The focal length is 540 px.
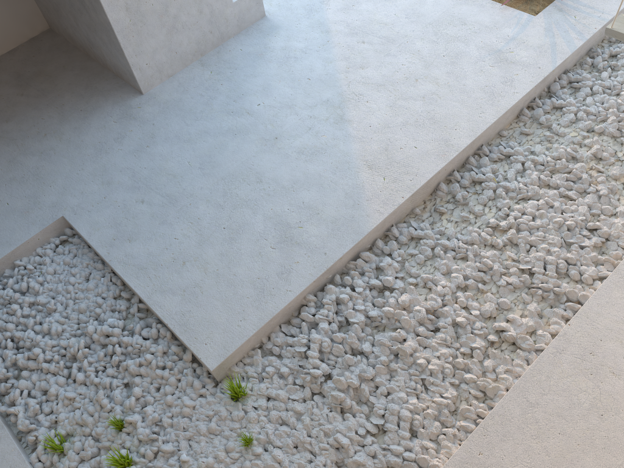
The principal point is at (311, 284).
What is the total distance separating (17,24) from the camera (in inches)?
135

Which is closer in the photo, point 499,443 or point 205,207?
point 499,443

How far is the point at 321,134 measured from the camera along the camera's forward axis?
2.68m

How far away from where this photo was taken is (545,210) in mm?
2360

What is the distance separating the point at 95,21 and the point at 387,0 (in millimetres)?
1685

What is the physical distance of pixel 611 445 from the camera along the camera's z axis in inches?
69.8

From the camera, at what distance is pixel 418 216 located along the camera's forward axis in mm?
2465

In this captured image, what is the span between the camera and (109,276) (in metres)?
2.45

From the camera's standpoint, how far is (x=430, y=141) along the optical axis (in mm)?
2560

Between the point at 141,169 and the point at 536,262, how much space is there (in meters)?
1.91

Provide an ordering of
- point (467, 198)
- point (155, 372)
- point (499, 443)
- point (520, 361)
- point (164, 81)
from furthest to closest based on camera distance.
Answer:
point (164, 81)
point (467, 198)
point (155, 372)
point (520, 361)
point (499, 443)

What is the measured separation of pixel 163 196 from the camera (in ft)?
8.47

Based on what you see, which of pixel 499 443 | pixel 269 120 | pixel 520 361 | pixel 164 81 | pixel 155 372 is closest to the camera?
pixel 499 443

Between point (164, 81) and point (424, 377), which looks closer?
point (424, 377)

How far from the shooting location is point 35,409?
6.90ft

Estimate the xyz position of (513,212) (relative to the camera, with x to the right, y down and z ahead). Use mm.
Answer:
(891, -321, 2381)

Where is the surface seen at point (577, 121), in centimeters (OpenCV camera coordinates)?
(131, -81, 266)

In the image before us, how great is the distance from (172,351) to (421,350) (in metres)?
1.01

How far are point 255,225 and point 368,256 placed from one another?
1.73 ft

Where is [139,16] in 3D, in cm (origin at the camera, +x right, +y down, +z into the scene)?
(-89, -138, 277)

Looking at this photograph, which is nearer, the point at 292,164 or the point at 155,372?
the point at 155,372

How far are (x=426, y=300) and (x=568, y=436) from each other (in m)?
0.72

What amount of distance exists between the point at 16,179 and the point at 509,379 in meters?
2.55
